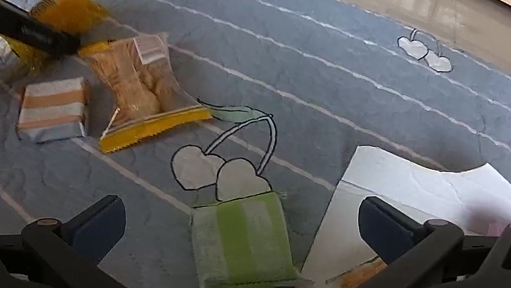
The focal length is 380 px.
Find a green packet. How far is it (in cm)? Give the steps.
Location: (240, 242)
Edge pixels: (194, 257), (288, 237)
Size in the image = √((288 - 194)² + (257 - 237)²) = 96 px
Actual size ≈ 4.8 cm
Depth = focal length · actual size / size in the image = 380 · 4.8 / 96 = 19.0 cm
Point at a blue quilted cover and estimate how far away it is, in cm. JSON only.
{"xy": [282, 50], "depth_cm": 34.0}
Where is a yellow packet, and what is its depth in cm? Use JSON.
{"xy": [133, 66], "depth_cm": 26.1}
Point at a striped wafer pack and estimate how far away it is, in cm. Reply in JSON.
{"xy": [52, 107], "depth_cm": 23.0}
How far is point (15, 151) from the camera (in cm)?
22.1
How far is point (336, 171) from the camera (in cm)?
24.3
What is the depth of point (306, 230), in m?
0.21
